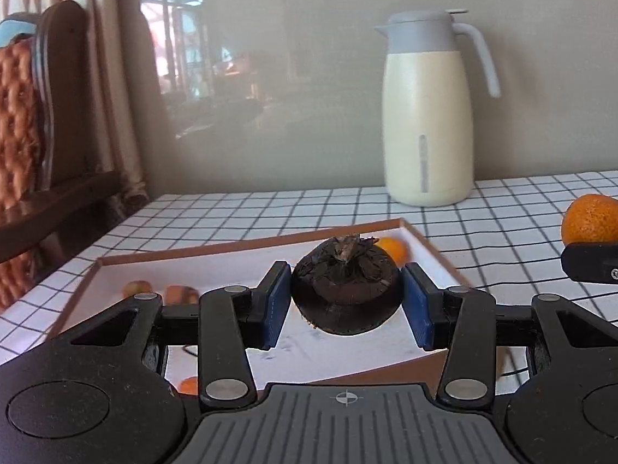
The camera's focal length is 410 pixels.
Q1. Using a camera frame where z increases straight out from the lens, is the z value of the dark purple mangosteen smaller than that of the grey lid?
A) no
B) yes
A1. B

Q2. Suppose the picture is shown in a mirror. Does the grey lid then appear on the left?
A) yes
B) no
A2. A

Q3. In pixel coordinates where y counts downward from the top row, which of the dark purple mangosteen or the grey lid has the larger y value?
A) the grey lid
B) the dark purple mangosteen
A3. B

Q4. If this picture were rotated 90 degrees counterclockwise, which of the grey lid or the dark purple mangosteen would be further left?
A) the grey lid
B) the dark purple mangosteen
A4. A

